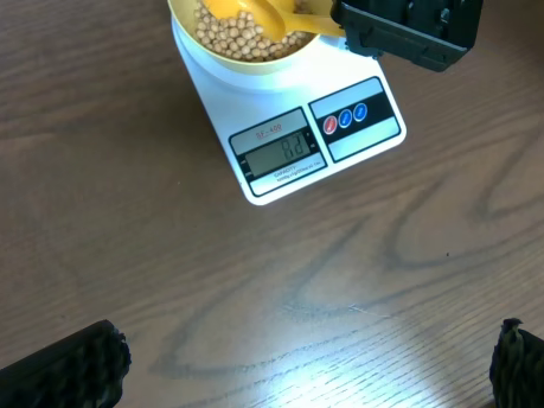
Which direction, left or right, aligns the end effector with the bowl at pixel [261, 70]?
From what I can see, left.
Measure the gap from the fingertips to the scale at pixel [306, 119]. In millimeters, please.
I estimate 256 mm.
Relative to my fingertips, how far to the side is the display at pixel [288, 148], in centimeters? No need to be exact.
Best guess: 2 cm left.
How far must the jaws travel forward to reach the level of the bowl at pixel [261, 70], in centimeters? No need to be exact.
24 cm from the fingertips.
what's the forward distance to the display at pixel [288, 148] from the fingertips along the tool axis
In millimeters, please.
Approximately 243 mm.
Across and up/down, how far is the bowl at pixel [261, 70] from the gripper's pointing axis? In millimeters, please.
Move the gripper 39 mm left and 42 mm up.
